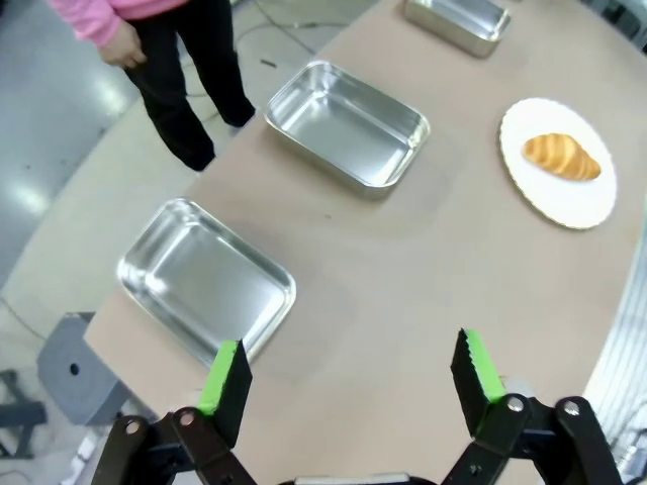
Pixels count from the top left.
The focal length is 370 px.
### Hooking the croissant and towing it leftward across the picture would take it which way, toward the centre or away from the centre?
Toward the centre.

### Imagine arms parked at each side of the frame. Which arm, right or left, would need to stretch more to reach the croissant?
Left.

